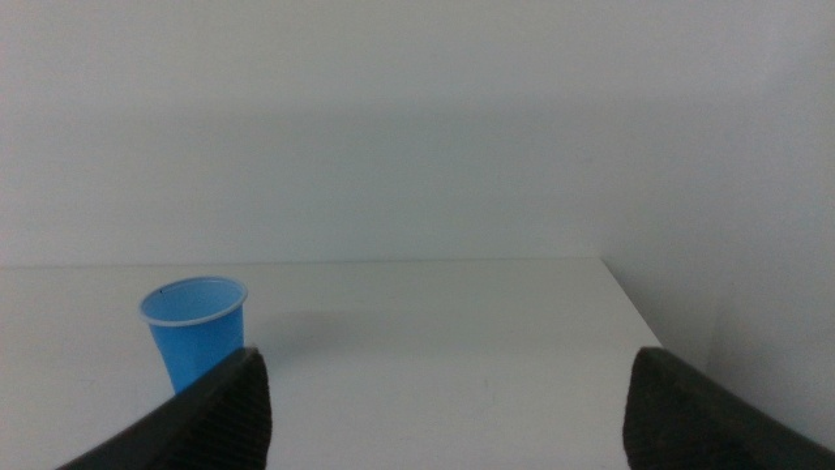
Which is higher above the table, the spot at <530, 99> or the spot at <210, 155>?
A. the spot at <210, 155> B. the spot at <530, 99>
B
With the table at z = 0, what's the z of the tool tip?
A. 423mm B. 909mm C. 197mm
C
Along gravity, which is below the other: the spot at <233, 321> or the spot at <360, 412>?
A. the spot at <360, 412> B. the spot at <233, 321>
A
